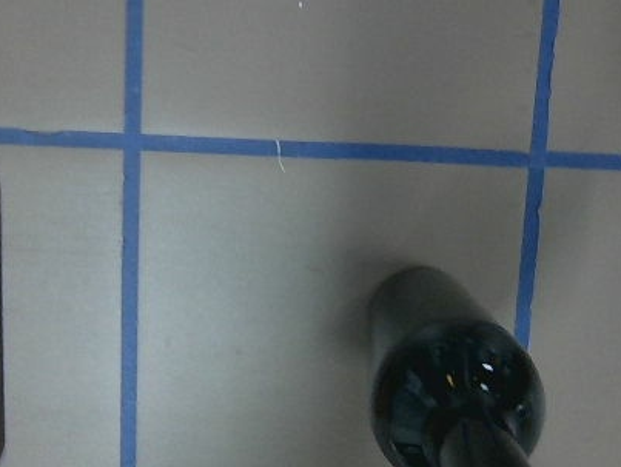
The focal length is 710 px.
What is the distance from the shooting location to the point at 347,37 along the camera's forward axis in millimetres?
421

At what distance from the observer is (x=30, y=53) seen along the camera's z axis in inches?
17.02

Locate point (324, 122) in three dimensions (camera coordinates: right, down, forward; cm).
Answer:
(0.8, -6.6, 42.8)

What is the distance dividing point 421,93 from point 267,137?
96 millimetres

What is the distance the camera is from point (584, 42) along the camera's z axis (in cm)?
41.4

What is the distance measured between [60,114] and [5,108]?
33 mm

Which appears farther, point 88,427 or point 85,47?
point 88,427

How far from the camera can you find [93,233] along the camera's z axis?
1.456 ft

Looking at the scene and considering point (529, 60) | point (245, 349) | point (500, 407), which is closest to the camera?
point (500, 407)

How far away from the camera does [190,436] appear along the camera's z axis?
457 millimetres

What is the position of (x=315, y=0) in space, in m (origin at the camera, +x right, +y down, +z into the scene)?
(0.003, -0.136, 0.419)

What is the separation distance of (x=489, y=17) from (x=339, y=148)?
0.12 metres

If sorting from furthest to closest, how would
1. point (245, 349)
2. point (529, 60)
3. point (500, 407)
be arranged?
point (245, 349), point (529, 60), point (500, 407)

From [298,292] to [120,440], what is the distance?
14.8 cm

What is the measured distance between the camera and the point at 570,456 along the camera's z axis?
446 mm

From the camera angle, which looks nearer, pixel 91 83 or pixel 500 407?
pixel 500 407

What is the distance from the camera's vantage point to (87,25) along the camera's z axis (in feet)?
1.41

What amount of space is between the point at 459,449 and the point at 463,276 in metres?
0.21

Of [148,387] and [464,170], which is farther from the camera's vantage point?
[148,387]

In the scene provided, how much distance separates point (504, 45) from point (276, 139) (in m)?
0.15

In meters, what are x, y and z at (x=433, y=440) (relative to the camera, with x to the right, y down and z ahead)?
(0.045, 0.075, 0.255)

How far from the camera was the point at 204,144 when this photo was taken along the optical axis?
433mm

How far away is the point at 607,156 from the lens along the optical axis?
42.1cm
